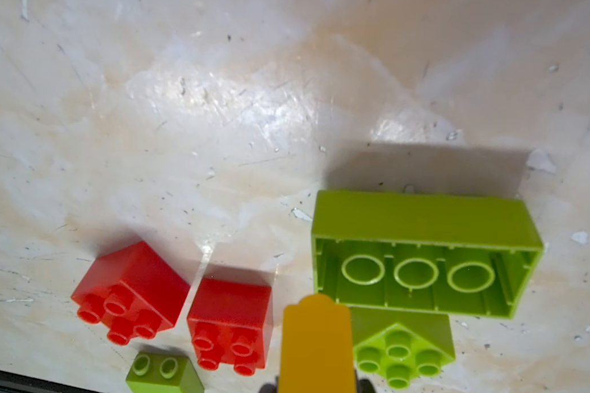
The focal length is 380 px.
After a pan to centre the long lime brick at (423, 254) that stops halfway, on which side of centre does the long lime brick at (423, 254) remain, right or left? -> right
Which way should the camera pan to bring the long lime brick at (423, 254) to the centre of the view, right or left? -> right
